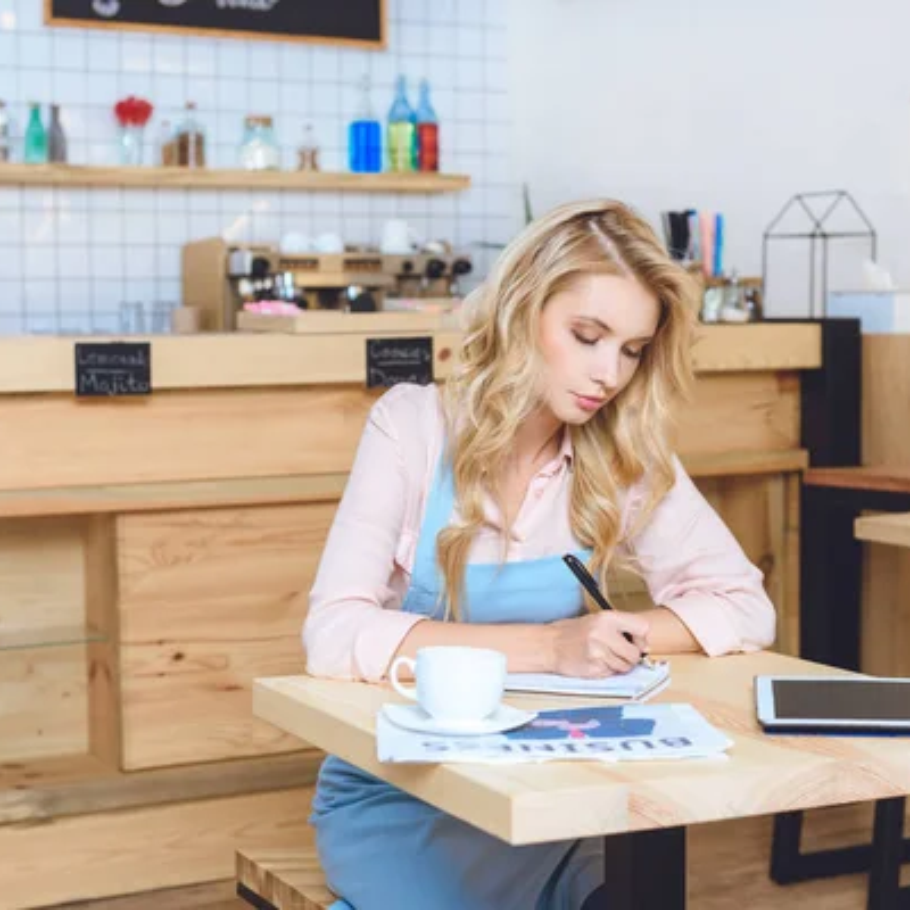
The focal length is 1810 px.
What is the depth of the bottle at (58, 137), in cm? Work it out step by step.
Endpoints: (57, 103), (57, 163)
Real size ≈ 18.2 cm
Size in pixels = 163 - 103 = 60 px
Depth = focal length · real size / size in pixels = 1810 · 18.2 / 60 = 549.0 cm
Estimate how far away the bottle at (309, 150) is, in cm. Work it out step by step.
Endpoints: (308, 123), (308, 171)
Real size ≈ 15.8 cm
Size in pixels = 171 - 123 = 48 px
Depth = focal length · real size / size in pixels = 1810 · 15.8 / 48 = 595.8 cm
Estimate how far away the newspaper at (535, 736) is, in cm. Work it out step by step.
Endpoints: (374, 734), (723, 732)
Real size ≈ 33.1 cm
Size in pixels = √((723 - 374)² + (734 - 732)²) = 349 px
Depth = focal length · real size / size in pixels = 1810 · 33.1 / 349 = 171.7 cm
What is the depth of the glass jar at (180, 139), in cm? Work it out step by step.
Endpoints: (188, 101), (188, 168)
Real size ≈ 21.1 cm
Size in pixels = 168 - 101 = 67 px
Depth = focal length · real size / size in pixels = 1810 · 21.1 / 67 = 570.0 cm
